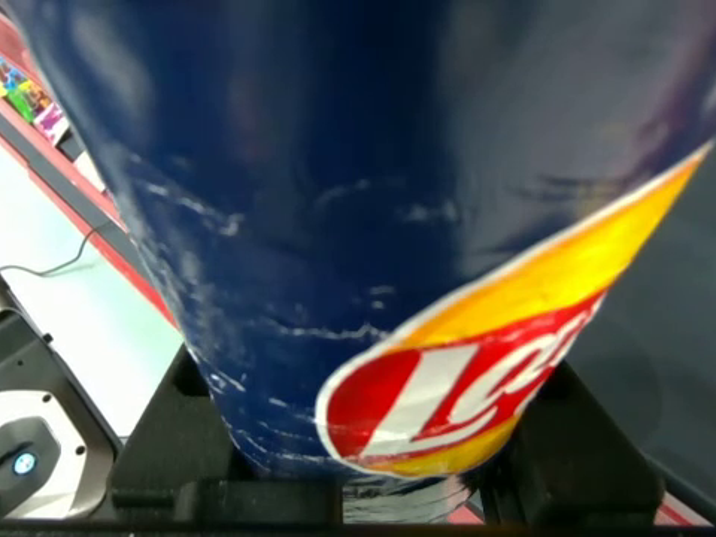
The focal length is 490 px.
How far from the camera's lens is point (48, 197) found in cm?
144.3

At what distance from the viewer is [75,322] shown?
50.64 inches

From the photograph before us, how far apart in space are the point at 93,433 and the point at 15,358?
0.366 ft

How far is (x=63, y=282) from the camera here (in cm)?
134.1

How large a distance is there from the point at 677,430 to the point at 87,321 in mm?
1386

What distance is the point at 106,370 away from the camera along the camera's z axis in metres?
1.221

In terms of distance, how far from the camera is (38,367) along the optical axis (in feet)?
1.350

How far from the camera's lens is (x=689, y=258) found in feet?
0.869

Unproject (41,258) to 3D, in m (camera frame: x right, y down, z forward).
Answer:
(-0.952, -0.029, 1.381)

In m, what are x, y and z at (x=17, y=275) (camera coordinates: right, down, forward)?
(-1.026, 0.020, 1.376)

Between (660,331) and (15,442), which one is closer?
(660,331)

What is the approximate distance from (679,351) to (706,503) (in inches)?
2.54

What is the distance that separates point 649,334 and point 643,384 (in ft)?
0.086

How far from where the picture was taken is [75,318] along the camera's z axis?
1.290m

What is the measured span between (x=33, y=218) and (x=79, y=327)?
1.454ft

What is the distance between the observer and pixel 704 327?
0.244 meters

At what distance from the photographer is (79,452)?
1.217 feet

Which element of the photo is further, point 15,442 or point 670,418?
point 15,442

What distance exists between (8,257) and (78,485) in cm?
136.7

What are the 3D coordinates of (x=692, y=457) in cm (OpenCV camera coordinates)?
(13.6, 7.7, 21.2)
